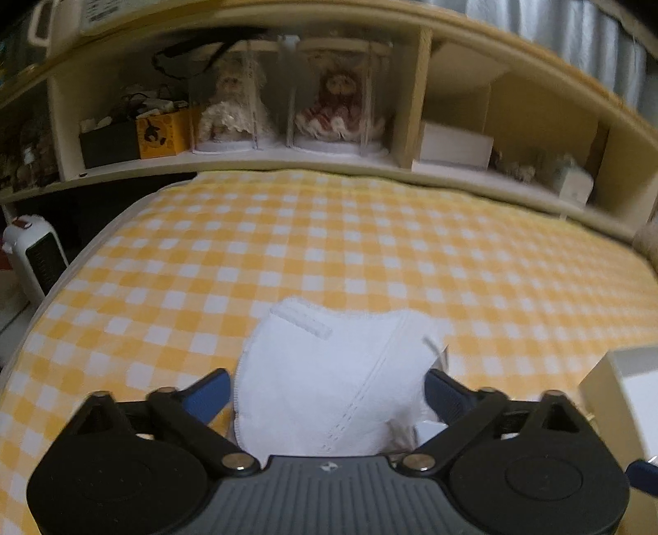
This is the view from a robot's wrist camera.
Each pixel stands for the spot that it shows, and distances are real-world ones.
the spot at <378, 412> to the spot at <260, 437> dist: 7.0 cm.
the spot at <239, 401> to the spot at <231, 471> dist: 11.5 cm.
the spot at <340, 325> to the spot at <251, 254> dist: 14.4 cm.
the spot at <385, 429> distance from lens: 17.0 cm.
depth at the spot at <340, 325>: 20.0 cm.
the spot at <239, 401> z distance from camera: 16.6 cm.
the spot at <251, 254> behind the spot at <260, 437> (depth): 14.1 cm.
